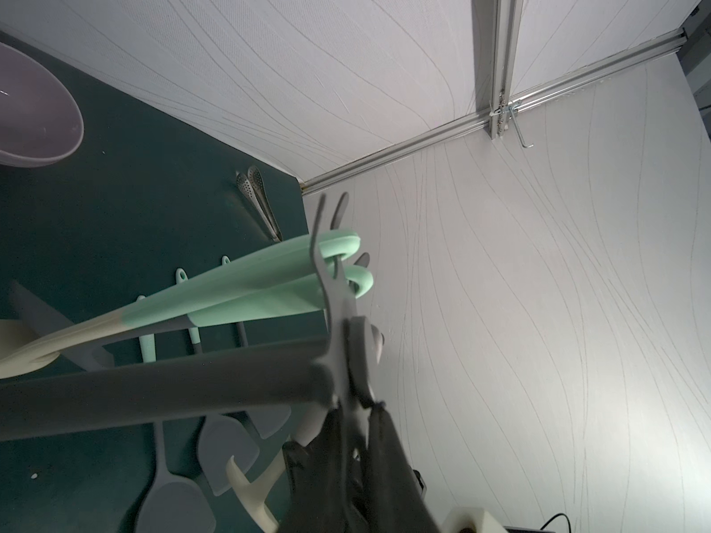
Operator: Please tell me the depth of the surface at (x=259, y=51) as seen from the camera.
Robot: 18.0 inches
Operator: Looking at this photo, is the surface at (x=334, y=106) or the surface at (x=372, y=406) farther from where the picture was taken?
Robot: the surface at (x=334, y=106)
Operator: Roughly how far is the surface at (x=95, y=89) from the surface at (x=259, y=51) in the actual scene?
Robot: 9.4 inches
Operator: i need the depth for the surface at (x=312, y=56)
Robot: 19.2 inches
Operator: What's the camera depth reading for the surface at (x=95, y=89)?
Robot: 16.8 inches
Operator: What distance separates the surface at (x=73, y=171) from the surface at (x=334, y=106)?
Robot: 17.5 inches
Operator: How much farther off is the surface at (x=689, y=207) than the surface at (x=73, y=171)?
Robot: 9.1 inches
